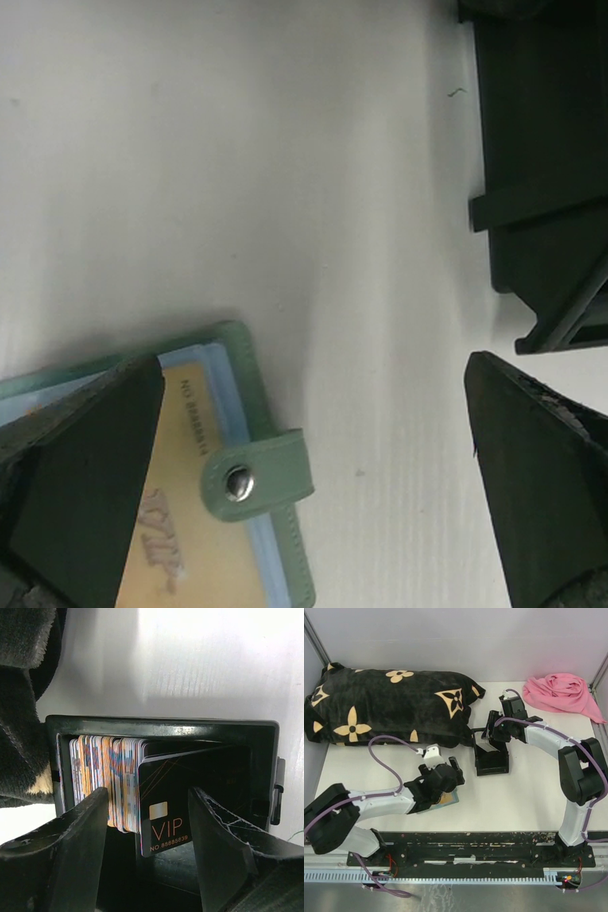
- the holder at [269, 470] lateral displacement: 14 millimetres left.
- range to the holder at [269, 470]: 178 millimetres.
